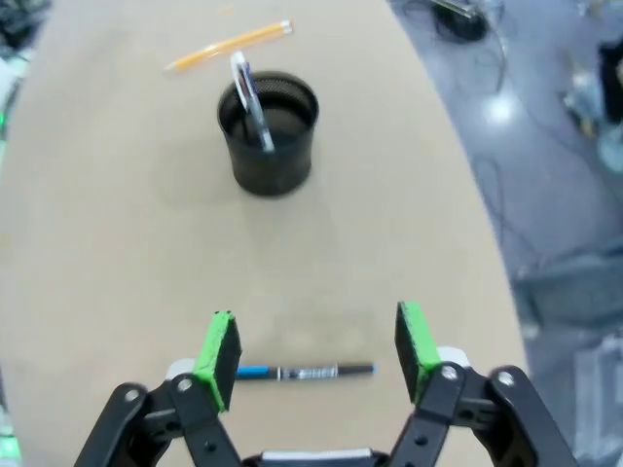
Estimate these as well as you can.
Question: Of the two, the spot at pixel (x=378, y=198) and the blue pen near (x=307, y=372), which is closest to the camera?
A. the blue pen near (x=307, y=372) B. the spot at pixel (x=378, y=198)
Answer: A. the blue pen near (x=307, y=372)

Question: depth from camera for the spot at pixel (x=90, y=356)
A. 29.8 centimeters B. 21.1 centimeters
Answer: A. 29.8 centimeters

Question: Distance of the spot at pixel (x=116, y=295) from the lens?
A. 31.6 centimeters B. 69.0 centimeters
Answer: A. 31.6 centimeters

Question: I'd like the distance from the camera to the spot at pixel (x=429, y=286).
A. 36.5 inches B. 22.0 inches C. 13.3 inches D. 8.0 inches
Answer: C. 13.3 inches

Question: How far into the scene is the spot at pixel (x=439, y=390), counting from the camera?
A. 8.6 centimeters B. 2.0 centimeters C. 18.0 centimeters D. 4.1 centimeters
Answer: A. 8.6 centimeters

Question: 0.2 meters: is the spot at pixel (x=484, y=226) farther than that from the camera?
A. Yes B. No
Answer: A. Yes

